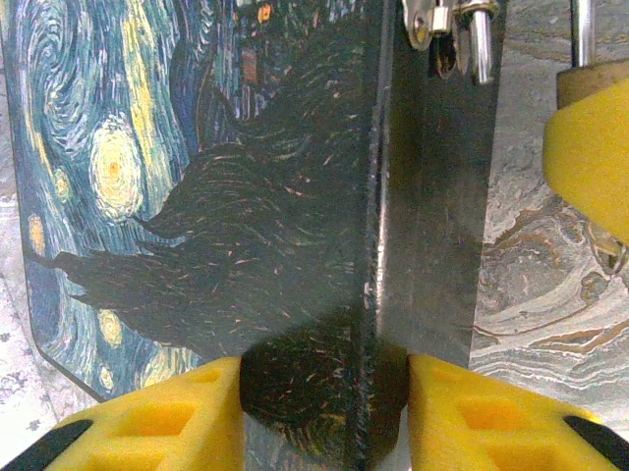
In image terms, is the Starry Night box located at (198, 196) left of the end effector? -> yes
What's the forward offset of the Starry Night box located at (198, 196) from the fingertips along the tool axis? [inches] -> 0.8 inches
